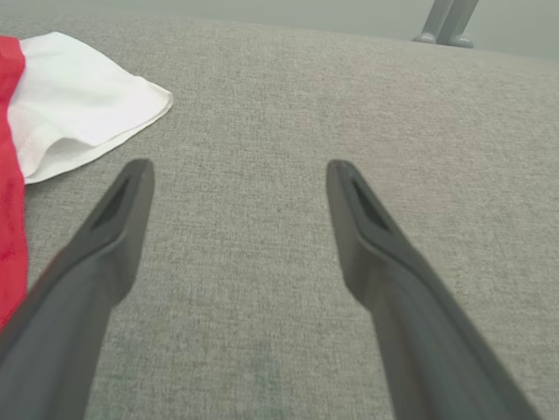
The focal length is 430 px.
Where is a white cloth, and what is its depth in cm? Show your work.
Position in the image: (82, 104)
Endpoints: (8, 118), (134, 76)
Apparent span = √((134 − 8)² + (118 − 76)²) = 133 px
True span ≈ 7.0 cm
Distance = focal length × true span ÷ apparent span = 430 × 7.0 ÷ 133 = 22.6 cm
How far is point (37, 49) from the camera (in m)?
0.231
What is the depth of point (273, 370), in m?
0.147
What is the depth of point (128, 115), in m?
0.228
